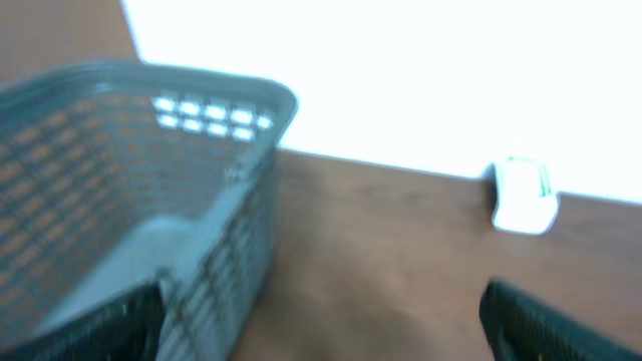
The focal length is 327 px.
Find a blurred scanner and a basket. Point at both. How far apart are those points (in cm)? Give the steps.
Blurred scanner: pixel (523, 196), depth ≈ 53.7 cm
Basket: pixel (151, 201), depth ≈ 50.9 cm
Difference in the image plane ≈ 60.3 cm
Depth difference = 53.7 - 50.9 = 2.8 cm
Distance = √(difference in the image plane² + depth difference²) = √(60.3² + 2.8²) = 60.4 cm
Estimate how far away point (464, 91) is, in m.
0.577
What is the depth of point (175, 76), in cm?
36.9
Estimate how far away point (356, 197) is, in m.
0.628
